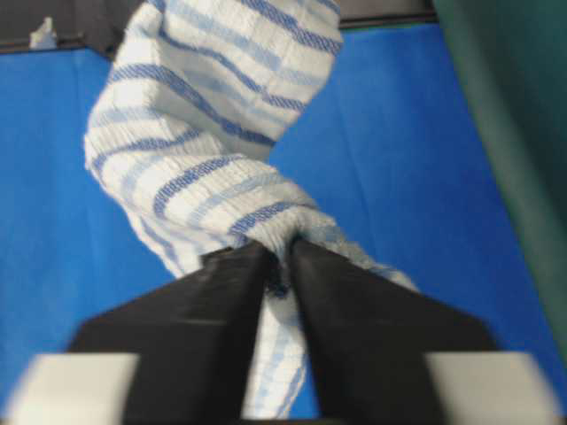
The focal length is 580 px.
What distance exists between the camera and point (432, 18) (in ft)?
2.050

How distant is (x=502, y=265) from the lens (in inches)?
21.89

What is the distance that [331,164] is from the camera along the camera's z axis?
0.571 m

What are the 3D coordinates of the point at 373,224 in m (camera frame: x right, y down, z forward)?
(0.092, 0.004, 0.569)

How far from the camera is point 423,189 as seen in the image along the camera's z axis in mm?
574

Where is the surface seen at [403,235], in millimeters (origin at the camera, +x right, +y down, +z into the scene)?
(122, 15, 568)

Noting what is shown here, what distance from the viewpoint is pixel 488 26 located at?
55.5 centimetres

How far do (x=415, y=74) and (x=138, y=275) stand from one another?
0.348 metres

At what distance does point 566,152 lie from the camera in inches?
18.97

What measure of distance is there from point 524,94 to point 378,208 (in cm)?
16.8

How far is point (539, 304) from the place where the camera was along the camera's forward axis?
1.767 ft

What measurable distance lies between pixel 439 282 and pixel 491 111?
0.577 feet

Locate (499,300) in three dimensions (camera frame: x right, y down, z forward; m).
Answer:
(0.209, 0.076, 0.549)

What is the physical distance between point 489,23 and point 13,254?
49.4cm

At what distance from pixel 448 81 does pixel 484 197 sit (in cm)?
13.0

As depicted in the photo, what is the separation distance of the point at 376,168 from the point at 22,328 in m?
0.363

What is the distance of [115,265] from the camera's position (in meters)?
0.534

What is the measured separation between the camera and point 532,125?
517 mm
